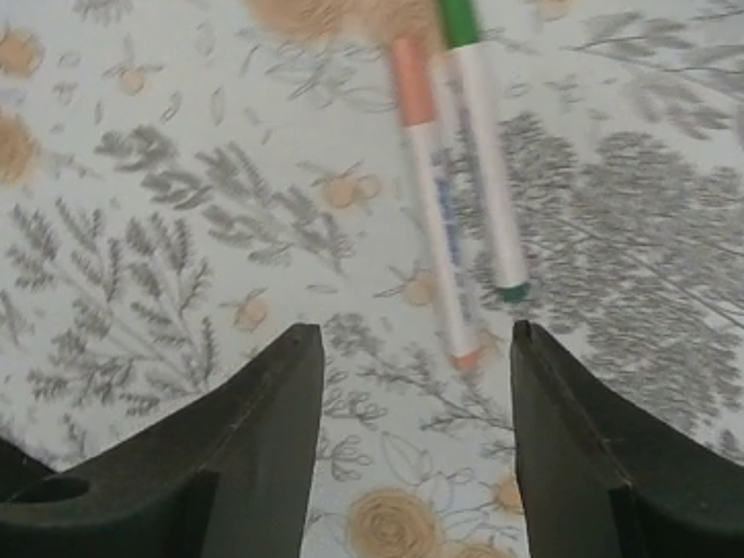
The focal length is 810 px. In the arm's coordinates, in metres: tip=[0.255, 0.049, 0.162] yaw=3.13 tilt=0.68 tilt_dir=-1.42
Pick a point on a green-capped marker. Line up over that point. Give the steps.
Green-capped marker: pixel (460, 27)
Going straight down, the gripper lands at: (473, 209)
Error right in the image: about -0.005 m
Error up in the image: about 0.064 m
Image right, in the arm's axes = (cos(yaw), sin(yaw)) = (cos(3.13), sin(3.13)) = (-1.000, 0.012)
Image up, in the arm's axes = (-sin(yaw), cos(yaw)) = (-0.012, -1.000)
Move = error right * image right + error up * image up = -0.005 * (-1.000, 0.012) + 0.064 * (-0.012, -1.000) = (0.004, -0.064) m
Goal = tip + move = (0.255, 0.049) + (0.004, -0.064) = (0.259, -0.015) m
Distance to move = sqrt(0.004^2 + (-0.064)^2) = 0.064 m
Lined up before the move (within 0.02 m)? 0.064 >= 0.02, so no
